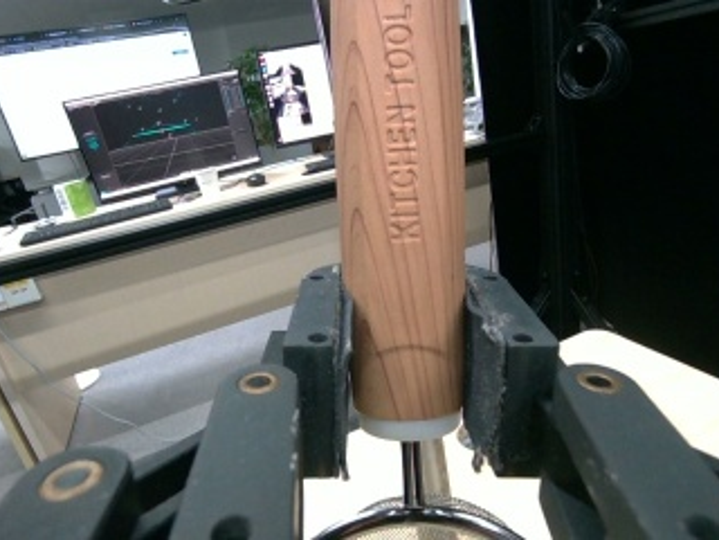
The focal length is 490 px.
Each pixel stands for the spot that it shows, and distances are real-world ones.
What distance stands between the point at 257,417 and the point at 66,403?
92.73 inches

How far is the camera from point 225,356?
7.816ft

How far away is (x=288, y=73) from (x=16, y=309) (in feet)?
4.518

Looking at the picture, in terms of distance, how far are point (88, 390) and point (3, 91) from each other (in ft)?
8.343

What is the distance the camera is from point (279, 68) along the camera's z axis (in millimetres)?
2095

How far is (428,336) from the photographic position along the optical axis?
0.093 m

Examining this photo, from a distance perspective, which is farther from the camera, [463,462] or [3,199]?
[3,199]

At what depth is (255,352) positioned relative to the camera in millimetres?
2383

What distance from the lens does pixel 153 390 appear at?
2.188 meters

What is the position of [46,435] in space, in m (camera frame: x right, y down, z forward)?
(-1.127, 0.594, 1.746)

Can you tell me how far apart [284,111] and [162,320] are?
3.426ft

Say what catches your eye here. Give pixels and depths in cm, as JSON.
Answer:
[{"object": "wooden handle", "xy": [405, 214], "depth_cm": 9.1}]

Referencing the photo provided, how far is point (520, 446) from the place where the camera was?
0.081 m

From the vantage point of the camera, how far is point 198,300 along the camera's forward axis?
5.706ft

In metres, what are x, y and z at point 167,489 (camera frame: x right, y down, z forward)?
(-0.027, 0.031, 0.068)

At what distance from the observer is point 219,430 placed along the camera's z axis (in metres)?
0.063

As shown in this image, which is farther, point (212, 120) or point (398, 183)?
point (212, 120)

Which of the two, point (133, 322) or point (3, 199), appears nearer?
point (133, 322)
